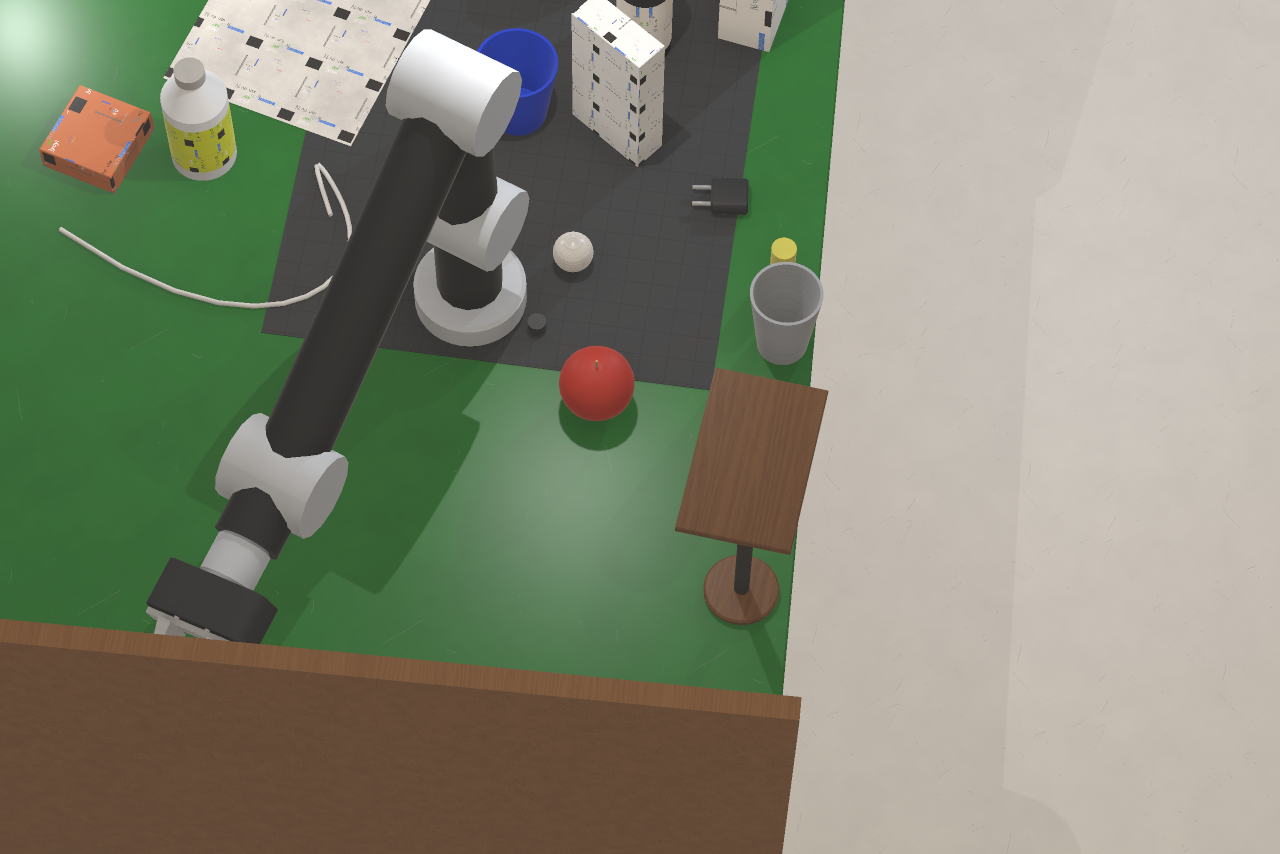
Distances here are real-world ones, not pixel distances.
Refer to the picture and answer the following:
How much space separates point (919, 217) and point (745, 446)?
4.390ft

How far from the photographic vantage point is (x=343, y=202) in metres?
3.425

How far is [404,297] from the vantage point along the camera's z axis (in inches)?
133.06

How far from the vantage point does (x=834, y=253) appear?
425.8 cm

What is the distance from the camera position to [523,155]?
3459mm

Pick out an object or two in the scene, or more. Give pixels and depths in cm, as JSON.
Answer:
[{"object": "cup", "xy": [533, 70], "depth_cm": 346.6}]

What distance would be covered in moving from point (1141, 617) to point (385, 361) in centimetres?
111.5

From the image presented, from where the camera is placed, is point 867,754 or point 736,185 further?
point 867,754

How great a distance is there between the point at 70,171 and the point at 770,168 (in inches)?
27.54

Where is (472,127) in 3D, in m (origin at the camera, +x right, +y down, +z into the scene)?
(-0.146, -0.262, 3.006)

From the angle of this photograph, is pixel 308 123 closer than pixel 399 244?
No

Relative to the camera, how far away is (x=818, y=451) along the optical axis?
4.127m

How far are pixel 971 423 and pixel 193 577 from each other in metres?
1.328

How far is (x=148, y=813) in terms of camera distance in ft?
9.920

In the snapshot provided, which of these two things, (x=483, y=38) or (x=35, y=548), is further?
(x=483, y=38)

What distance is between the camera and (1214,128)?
4.352m

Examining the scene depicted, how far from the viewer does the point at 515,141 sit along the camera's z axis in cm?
346.7

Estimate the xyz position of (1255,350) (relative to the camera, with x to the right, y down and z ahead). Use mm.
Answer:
(751, -93, 4200)
